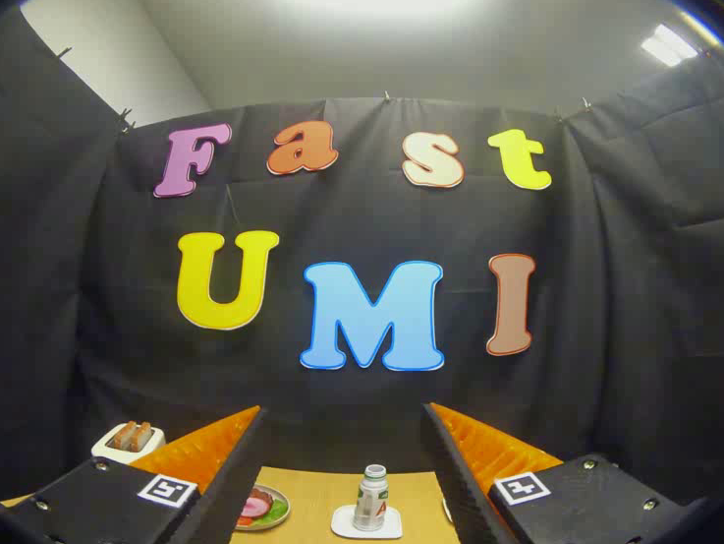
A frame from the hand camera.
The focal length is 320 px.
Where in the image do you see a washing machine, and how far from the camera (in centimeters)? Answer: I can't find the washing machine in this picture.
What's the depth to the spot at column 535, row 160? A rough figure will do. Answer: 84 centimetres
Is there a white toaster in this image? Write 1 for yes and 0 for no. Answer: 1
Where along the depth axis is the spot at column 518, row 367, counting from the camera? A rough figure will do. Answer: 76 centimetres
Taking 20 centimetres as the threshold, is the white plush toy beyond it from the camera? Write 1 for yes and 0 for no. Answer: I can't see the white plush toy here.
